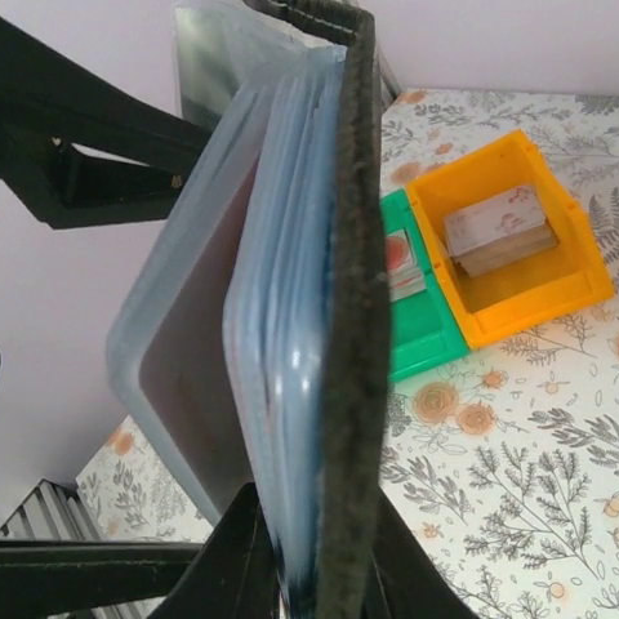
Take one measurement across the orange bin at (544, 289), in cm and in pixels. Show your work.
Real size ≈ 12.1 cm
Edges: (432, 264), (580, 208)
Apparent size = √((580 − 432)² + (264 − 208)²) = 158 px
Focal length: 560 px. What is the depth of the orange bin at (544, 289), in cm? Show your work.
Depth = focal length × real size ÷ apparent size = 560 × 12.1 ÷ 158 = 42.9 cm
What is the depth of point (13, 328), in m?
0.632
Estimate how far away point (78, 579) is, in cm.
8.9
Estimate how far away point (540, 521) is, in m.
0.389
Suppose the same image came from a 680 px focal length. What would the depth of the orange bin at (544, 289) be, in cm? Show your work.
Depth = focal length × real size ÷ apparent size = 680 × 12.1 ÷ 158 = 52.1 cm
